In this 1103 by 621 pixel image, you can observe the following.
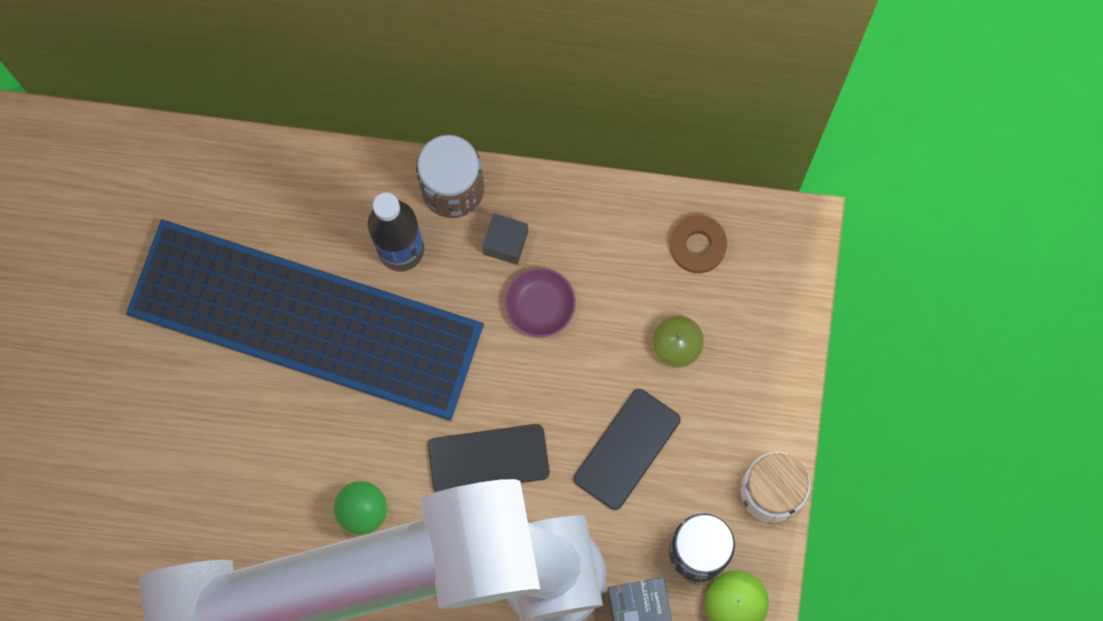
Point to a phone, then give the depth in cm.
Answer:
(626,448), 273.2 cm

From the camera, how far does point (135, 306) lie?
9.068 feet

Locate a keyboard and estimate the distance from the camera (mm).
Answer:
(305, 319), 2759 mm

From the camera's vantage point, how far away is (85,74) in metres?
3.65

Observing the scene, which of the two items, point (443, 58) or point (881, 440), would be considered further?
point (881, 440)

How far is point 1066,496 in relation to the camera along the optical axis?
367.4 centimetres

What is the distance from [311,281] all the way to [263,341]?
9.7 cm

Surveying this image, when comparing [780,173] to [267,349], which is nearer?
[267,349]

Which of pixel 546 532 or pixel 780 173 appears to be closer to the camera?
pixel 546 532

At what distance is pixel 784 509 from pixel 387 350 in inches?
21.13

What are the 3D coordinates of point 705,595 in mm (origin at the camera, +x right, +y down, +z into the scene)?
(190, 352, 2705)

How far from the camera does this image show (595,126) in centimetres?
354.9

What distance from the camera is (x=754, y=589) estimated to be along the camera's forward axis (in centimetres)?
264.0

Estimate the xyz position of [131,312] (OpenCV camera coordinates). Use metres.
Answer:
(-0.531, 0.003, 2.765)

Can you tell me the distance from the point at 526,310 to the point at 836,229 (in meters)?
0.41

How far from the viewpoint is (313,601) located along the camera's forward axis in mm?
2152

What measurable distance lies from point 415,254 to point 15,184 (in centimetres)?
53.3

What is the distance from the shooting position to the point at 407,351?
9.031 ft

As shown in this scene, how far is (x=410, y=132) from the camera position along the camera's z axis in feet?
12.26
